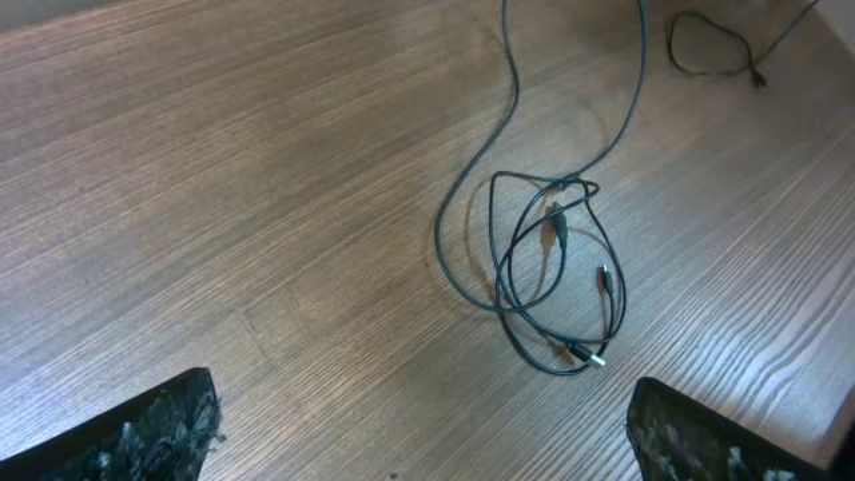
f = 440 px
Q1. In the left-right direction, how far is the small plug near [580, 352] from the fingers in millimetres? A rough figure will do.
A1. 138 mm right

Q2. how far is the small plug near [580, 352] in front of gripper along the direction its pointing
Measure in millimetres. A rough figure will do.
A2. 236 mm

